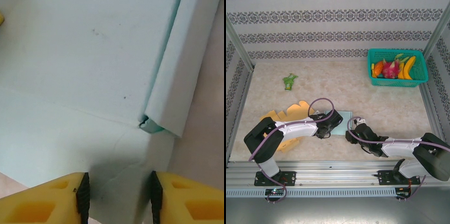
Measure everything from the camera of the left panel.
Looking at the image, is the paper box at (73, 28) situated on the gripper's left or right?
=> left
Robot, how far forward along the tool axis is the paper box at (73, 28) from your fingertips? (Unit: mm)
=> about 41mm
